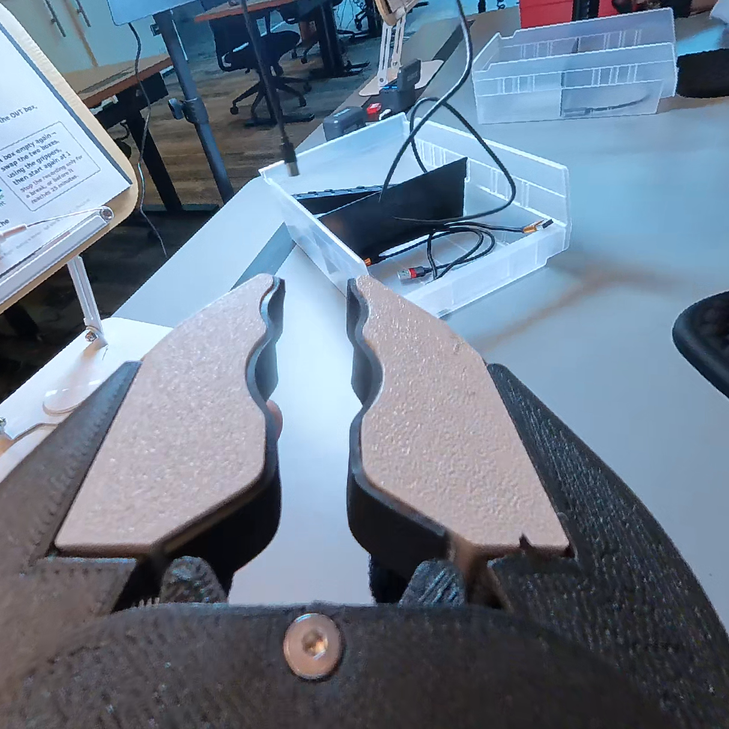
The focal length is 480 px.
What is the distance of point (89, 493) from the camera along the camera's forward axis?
0.223ft

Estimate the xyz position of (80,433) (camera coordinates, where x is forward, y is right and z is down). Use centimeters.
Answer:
(7.6, -4.7, 1.1)

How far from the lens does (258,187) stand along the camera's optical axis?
790 millimetres

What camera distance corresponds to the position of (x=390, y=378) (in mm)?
93

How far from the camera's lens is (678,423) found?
1.197ft

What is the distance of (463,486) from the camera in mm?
75

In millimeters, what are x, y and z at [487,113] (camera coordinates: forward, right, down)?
(829, 209, -445)

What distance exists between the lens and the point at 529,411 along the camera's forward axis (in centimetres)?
8.9

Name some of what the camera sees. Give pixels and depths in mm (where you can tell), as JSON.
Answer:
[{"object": "dark hub", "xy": [332, 194]}, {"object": "clear tray", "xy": [544, 238]}, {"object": "black divider", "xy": [414, 206], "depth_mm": 542}, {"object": "wooden stand", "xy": [62, 248], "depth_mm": 376}]

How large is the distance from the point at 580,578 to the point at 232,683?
43 millimetres

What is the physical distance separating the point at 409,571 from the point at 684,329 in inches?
16.09

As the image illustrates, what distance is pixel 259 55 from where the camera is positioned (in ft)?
2.25

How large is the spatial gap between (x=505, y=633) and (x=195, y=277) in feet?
2.06

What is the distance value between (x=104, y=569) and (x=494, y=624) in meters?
0.05

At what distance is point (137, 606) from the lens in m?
0.06
